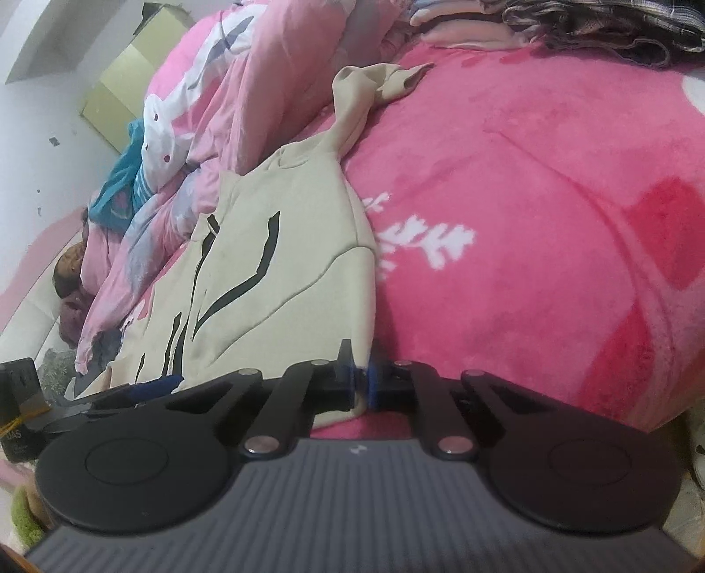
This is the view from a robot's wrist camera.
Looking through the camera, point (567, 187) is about 12.9 cm away.
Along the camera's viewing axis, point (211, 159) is 71.9 cm out.
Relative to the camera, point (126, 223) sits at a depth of 89.1 cm.
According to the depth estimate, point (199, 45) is 64.3 cm from the camera.
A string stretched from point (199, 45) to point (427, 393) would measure 96.4 cm.
